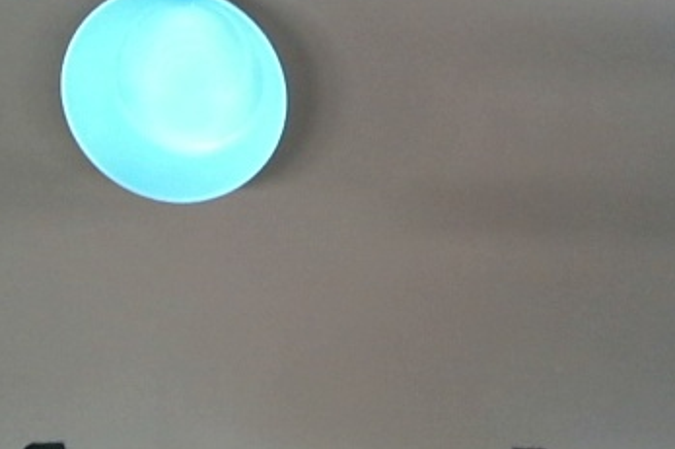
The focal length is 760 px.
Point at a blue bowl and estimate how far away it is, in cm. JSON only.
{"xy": [176, 94], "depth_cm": 44.3}
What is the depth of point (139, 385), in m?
0.526
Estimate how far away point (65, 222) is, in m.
0.477
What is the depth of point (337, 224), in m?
0.477
